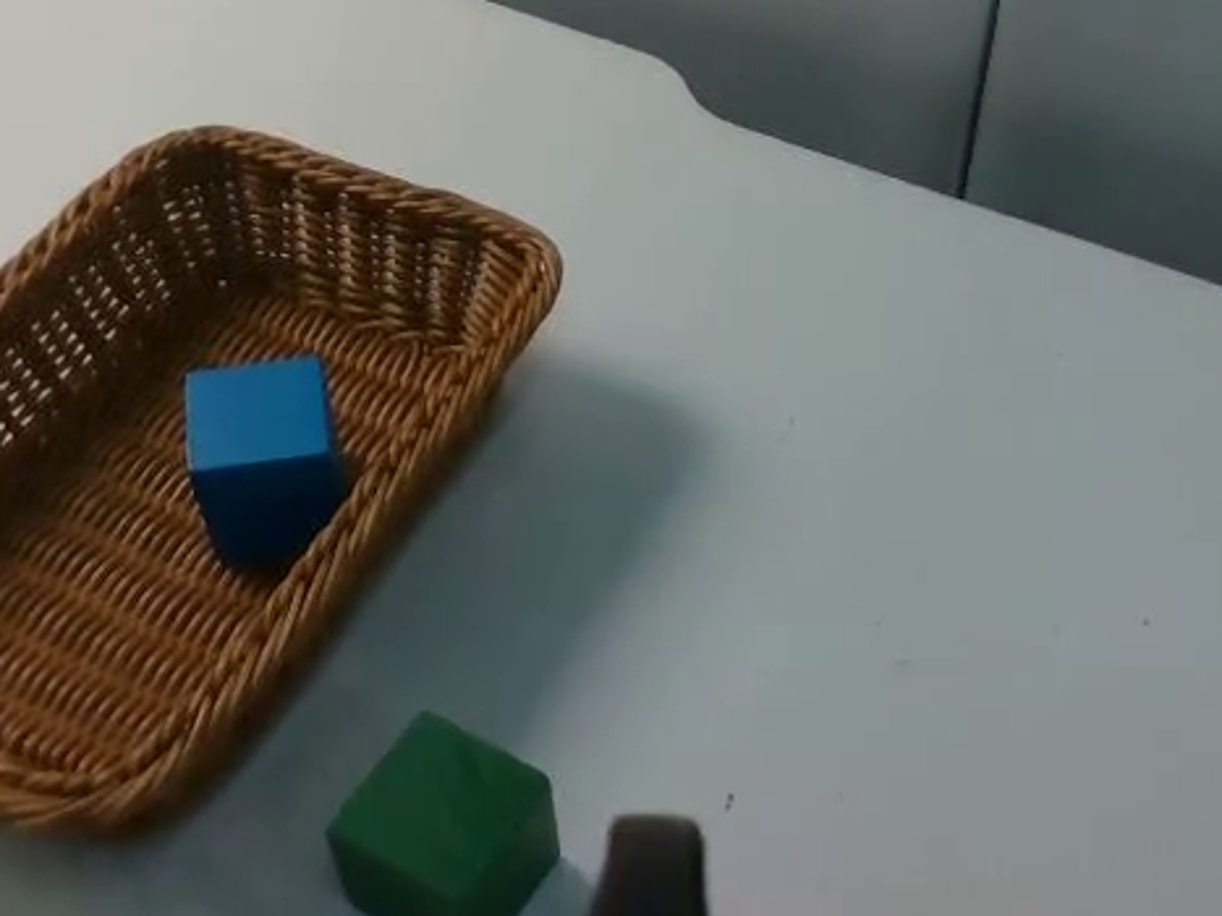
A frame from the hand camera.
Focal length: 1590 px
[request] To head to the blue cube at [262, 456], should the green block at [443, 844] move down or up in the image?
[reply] up
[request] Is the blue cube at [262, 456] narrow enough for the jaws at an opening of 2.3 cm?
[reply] no
